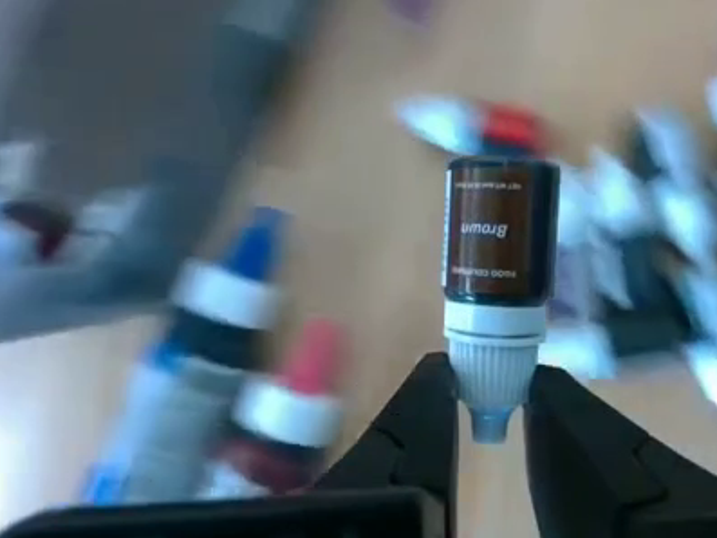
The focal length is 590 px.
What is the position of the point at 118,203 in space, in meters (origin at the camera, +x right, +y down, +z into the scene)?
(-0.091, -0.025, 0.243)

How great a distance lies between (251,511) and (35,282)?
0.799 ft

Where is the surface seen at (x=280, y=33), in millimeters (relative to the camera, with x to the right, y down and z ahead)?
(-28, -88, 227)

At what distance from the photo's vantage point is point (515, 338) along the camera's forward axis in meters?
0.090

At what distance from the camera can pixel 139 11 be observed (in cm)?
24.8

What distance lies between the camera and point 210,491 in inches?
7.82

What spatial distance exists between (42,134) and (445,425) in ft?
0.787

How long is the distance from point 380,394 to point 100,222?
129mm

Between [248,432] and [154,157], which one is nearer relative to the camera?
[248,432]

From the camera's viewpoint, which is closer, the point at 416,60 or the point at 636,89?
the point at 636,89

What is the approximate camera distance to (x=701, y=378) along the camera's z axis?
0.526 ft

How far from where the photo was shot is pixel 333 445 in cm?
21.0

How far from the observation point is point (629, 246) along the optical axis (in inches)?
6.55

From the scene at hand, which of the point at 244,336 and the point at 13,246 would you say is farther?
the point at 13,246

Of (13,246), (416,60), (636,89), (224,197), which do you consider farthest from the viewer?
(13,246)

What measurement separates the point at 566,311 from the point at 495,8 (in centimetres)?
10.9

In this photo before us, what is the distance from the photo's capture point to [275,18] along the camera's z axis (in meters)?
0.228

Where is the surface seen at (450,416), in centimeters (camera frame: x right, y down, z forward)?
(1.3, 2.0, 7.8)

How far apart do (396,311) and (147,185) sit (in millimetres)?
111

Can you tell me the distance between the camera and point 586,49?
189 millimetres

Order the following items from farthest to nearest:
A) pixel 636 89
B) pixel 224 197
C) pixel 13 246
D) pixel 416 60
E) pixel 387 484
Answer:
pixel 13 246, pixel 224 197, pixel 416 60, pixel 636 89, pixel 387 484

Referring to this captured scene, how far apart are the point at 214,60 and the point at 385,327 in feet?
0.402

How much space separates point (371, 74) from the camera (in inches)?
8.43
